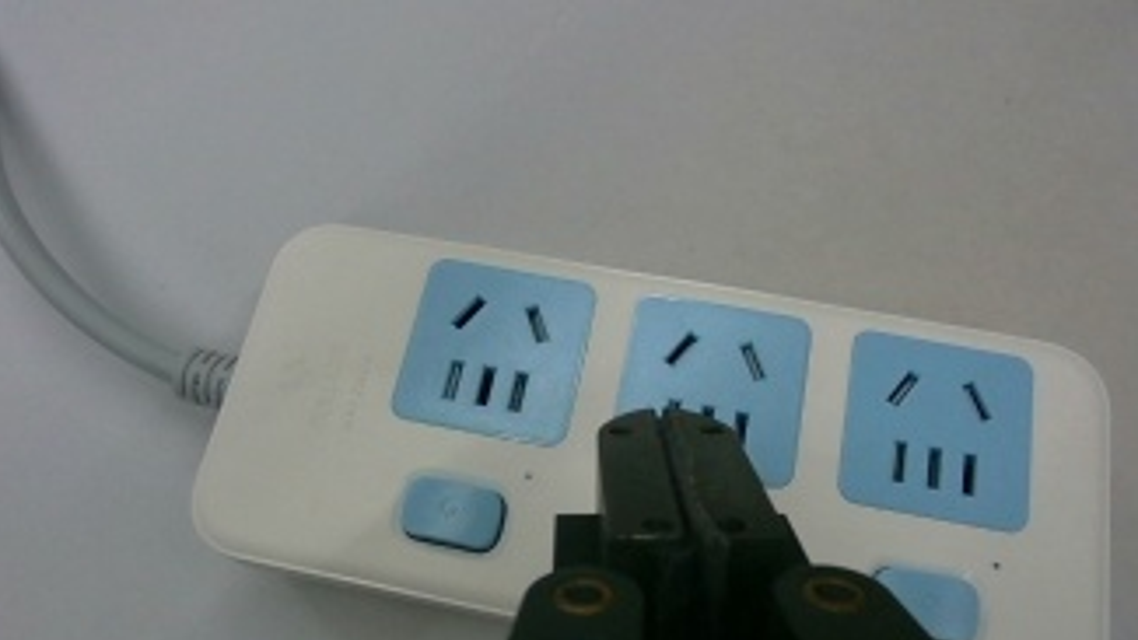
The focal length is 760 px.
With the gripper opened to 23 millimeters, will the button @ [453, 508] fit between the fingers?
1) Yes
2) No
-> 1
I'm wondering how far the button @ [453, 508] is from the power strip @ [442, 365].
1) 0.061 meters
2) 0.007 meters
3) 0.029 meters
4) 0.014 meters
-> 3
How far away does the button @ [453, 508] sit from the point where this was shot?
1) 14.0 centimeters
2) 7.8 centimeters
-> 1
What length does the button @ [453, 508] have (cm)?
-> 1.9 centimeters
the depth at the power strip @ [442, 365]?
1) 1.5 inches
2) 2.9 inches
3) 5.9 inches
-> 3
